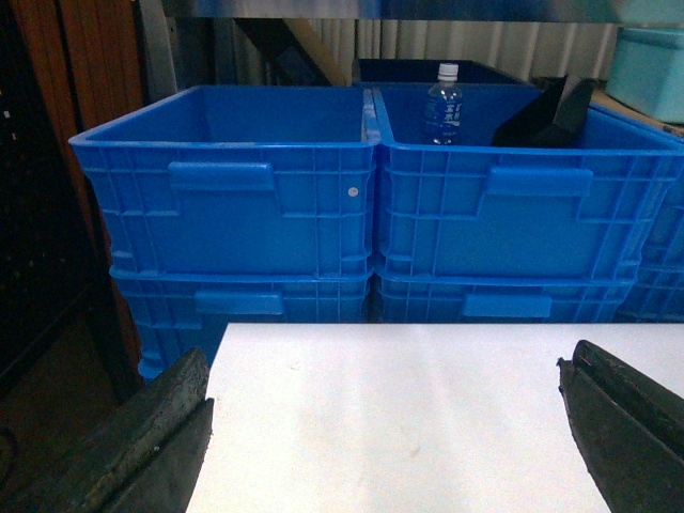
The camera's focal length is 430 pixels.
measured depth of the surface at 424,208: 461 mm
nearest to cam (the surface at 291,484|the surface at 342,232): The surface at 291,484
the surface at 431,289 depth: 508 mm
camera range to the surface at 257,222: 461 mm
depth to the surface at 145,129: 557 mm
